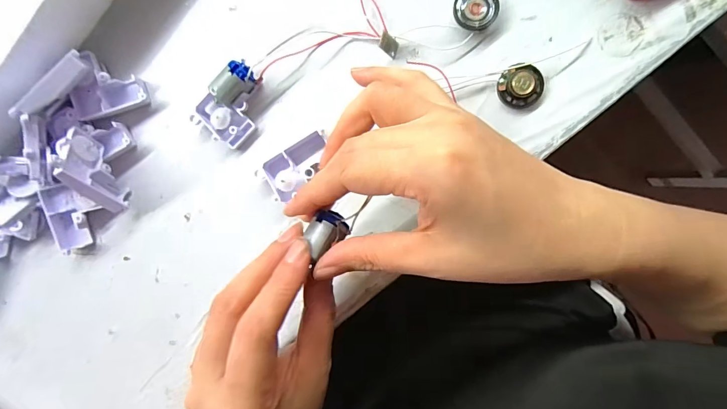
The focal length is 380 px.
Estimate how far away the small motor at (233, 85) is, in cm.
24.0
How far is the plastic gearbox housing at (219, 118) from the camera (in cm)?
24.6
